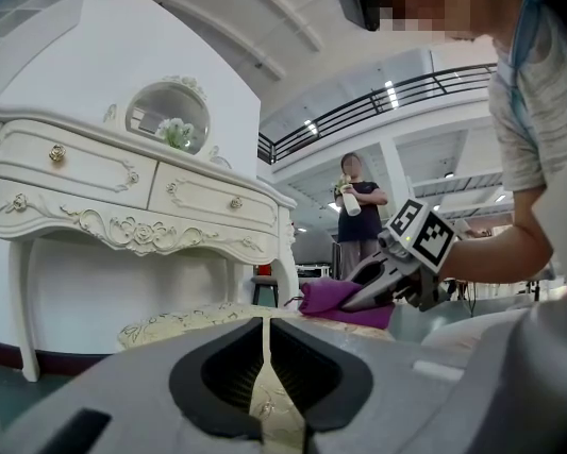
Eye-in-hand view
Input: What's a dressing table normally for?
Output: It's for sitting at while doing hair or makeup, and for storing toiletries.
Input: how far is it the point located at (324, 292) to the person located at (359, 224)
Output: around 106.9 cm
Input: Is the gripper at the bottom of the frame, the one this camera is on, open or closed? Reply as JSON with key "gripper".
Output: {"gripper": "open"}
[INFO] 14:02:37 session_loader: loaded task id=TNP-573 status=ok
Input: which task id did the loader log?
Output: TNP-573
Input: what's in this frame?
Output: A wrist-level view of a white carved dressing table with a mirror, a patterned cushioned seat, a second gripper holding purple cloth, and two people in a large hall.
